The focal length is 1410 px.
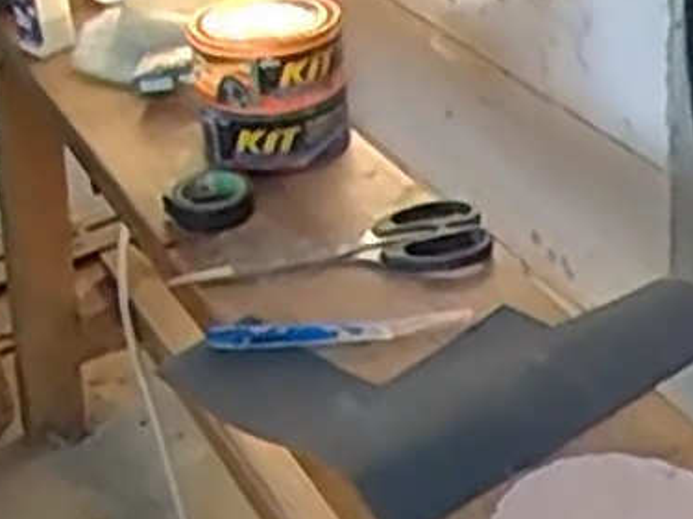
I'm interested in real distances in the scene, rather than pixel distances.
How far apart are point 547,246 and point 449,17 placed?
0.769 feet

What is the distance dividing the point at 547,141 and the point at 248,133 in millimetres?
427

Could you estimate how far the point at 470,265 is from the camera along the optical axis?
871 millimetres

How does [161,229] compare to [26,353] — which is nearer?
[161,229]

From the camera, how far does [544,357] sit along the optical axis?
777mm

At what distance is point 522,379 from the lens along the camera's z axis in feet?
2.49

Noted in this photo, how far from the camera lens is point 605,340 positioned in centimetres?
78.0

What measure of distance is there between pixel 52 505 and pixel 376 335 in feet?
2.28

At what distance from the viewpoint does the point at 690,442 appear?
72.3 cm

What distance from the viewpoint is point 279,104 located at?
37.75 inches

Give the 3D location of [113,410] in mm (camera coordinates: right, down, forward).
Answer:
(-254, 166, 1537)

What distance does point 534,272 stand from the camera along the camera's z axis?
4.378 feet

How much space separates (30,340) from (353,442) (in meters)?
0.74

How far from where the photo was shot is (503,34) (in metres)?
1.25

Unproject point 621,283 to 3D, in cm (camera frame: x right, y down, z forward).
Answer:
(24.7, 2.2, 126.4)

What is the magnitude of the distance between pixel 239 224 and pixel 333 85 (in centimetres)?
12.3

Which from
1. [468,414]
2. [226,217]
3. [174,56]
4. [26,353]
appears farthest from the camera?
[26,353]

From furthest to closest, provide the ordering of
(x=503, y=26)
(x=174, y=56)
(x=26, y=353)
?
(x=26, y=353), (x=503, y=26), (x=174, y=56)

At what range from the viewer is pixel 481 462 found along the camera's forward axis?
2.349ft

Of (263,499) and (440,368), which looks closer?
(440,368)

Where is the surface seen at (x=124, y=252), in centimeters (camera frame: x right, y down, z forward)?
(-22.3, -0.7, 141.5)

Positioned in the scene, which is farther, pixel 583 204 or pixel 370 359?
pixel 583 204

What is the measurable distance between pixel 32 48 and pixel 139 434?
49.4 centimetres
